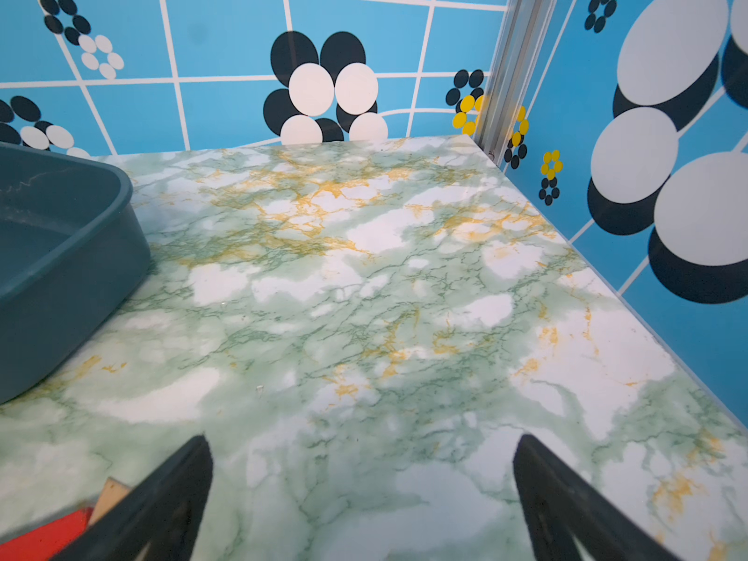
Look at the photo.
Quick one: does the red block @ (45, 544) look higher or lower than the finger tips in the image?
lower
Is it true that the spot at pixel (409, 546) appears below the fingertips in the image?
yes
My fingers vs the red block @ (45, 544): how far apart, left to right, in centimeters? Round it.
left by 13
